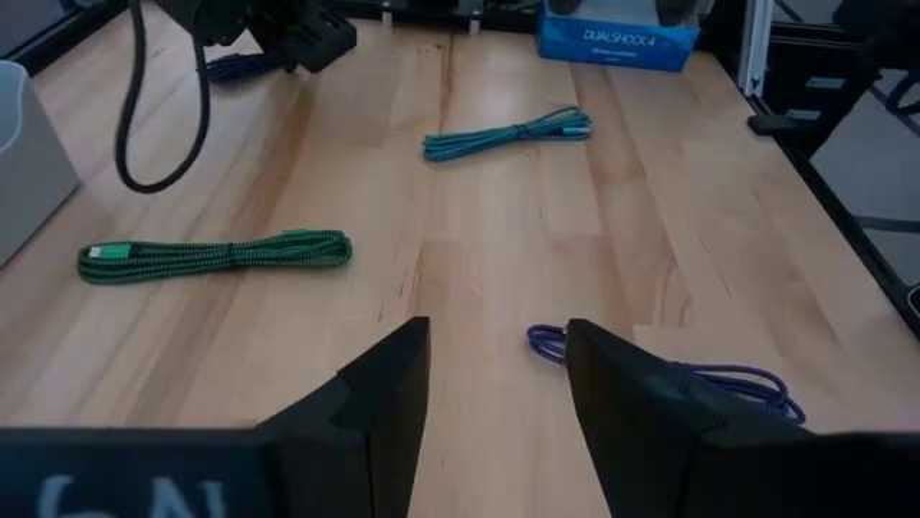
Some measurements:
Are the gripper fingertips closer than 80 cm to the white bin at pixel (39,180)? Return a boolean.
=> True
